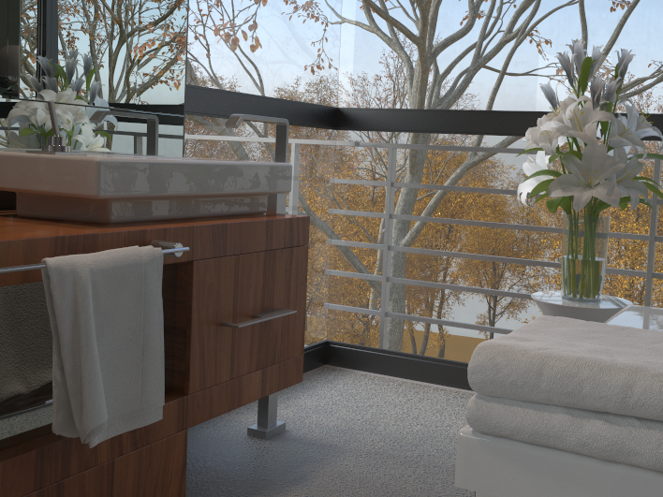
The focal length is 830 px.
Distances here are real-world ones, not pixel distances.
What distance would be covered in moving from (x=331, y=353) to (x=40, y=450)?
6.51 ft

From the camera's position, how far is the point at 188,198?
208 centimetres

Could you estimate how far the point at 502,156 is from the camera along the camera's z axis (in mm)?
5131

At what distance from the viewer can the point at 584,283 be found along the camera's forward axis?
246cm

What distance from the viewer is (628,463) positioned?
106 cm

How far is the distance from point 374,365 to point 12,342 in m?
2.01

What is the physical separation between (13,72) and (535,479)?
1.56 metres

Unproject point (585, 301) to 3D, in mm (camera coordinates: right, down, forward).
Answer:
(767, 161, 2473)

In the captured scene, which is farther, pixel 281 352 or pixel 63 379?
pixel 281 352

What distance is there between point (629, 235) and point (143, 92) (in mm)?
4956

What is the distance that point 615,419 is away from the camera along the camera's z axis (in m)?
1.06

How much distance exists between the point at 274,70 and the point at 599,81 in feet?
10.8

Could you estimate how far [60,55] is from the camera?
212 cm

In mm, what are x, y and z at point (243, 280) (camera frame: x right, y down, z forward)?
(-221, 80, 2130)

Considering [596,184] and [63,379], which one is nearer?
[63,379]

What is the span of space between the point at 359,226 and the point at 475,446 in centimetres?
4049

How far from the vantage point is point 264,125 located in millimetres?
15008

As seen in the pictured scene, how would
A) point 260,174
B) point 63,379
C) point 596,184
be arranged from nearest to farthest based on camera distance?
point 63,379 < point 260,174 < point 596,184

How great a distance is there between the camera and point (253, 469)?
7.74 feet

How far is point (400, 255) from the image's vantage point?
16972mm

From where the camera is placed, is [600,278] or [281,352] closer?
[281,352]

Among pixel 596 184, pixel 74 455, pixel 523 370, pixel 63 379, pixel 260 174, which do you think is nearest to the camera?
pixel 523 370

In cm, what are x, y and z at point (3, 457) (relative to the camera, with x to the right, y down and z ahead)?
(-60, 38, 157)
